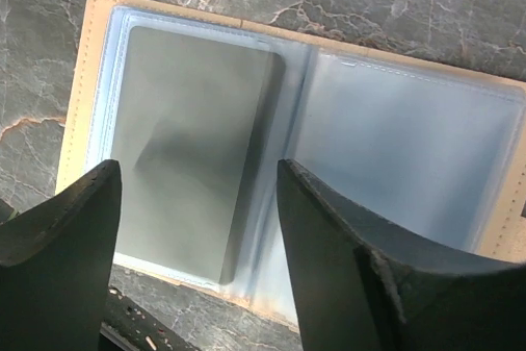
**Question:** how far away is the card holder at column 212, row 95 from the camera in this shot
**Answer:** 15.9 cm.

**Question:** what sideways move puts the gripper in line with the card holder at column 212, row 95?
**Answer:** 0.5 cm to the right.

